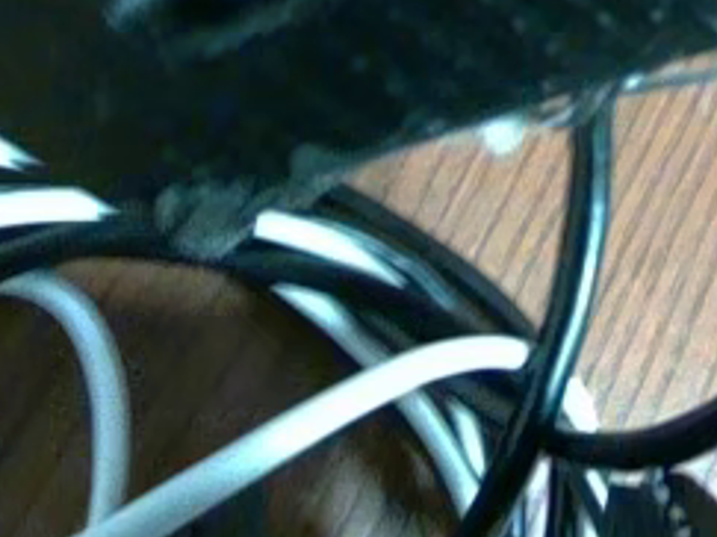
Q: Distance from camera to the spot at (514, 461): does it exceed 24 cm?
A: no
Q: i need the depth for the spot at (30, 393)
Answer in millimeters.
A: 122 mm
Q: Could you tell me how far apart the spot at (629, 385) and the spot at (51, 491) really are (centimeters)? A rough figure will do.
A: 8 cm
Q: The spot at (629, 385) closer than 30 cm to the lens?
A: yes
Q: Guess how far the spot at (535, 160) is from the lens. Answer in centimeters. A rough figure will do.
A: 14 cm
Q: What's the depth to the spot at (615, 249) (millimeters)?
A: 144 mm
